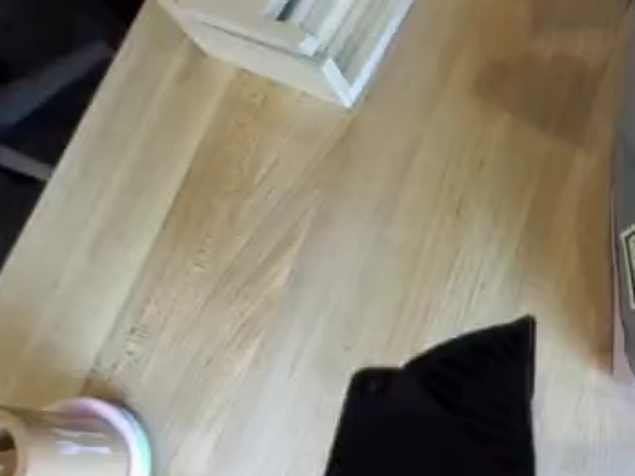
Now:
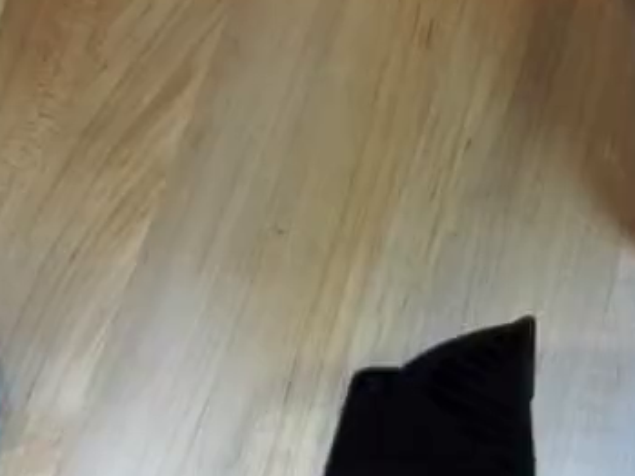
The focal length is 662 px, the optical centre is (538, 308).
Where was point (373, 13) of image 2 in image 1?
[421, 193]
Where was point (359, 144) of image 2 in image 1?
[406, 286]
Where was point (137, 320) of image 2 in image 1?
[246, 409]
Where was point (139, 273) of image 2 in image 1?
[250, 375]
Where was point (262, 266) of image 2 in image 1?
[334, 372]
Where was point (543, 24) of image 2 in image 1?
[540, 201]
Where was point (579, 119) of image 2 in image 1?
[563, 269]
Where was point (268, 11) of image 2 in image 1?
[349, 193]
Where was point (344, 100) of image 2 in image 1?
[397, 255]
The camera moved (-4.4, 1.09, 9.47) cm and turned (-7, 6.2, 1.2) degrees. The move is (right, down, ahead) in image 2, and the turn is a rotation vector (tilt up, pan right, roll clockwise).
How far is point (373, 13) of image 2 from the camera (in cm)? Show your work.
Match in image 1: (421, 193)
Lens distortion: small
Without the rotation = (421, 193) rotated by (7, -6.2, -1.2) degrees = (337, 107)
Disparity in y = 107 - 13 = 94 px
Pixels from centre = 107 - 308 = -201 px
Depth = (focal length × move down - pixels from centre × move ahead) / disparity = (662 × 1.09 - (-201) × 9.47) / 94 = (721.58 - (-1903.47)) / 94 = 2625.05 / 94 = 27.9 cm
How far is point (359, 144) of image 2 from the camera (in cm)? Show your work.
Match in image 1: (406, 286)
Lens distortion: small
Without the rotation = (406, 286) rotated by (7, -6.2, -1.2) degrees = (326, 206)
Disparity in y = 206 - 144 = 62 px
Pixels from centre = 206 - 308 = -102 px
Depth = (focal length × move down - pixels from centre × move ahead) / disparity = (662 × 1.09 - (-102) × 9.47) / 62 = (721.58 - (-965.94)) / 62 = 1687.52 / 62 = 27.2 cm
